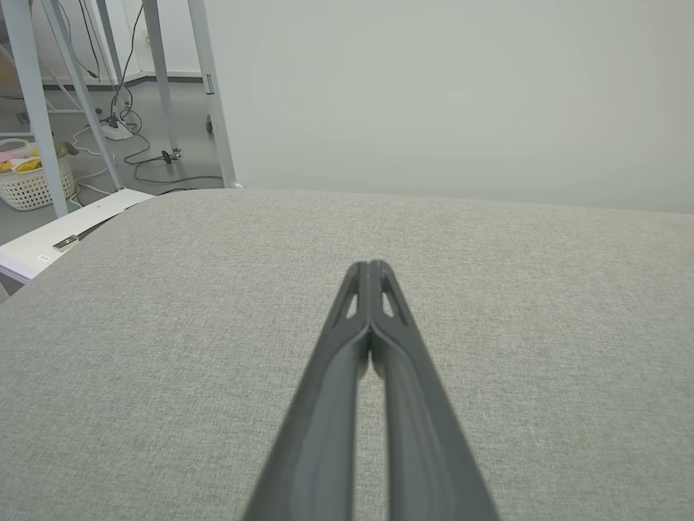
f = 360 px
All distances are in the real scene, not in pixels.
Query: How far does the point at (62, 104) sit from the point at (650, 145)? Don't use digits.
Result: Three hundred three centimetres
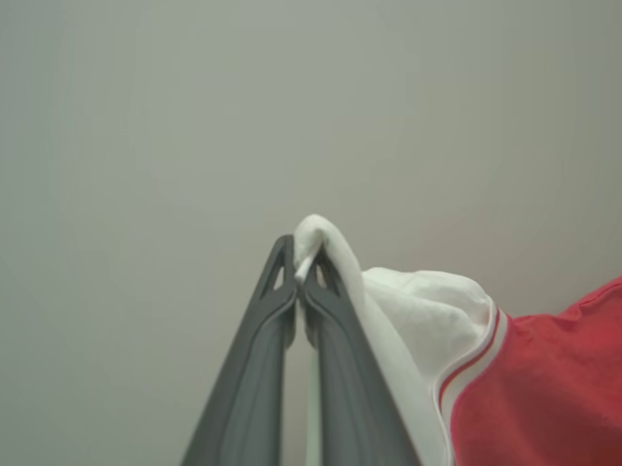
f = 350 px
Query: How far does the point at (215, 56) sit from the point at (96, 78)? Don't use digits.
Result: Eleven centimetres
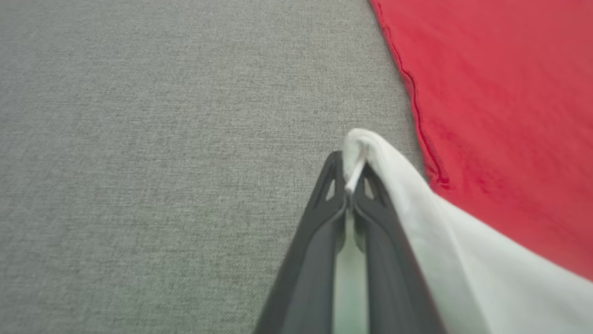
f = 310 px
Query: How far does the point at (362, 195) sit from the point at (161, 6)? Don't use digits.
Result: Twenty-five centimetres
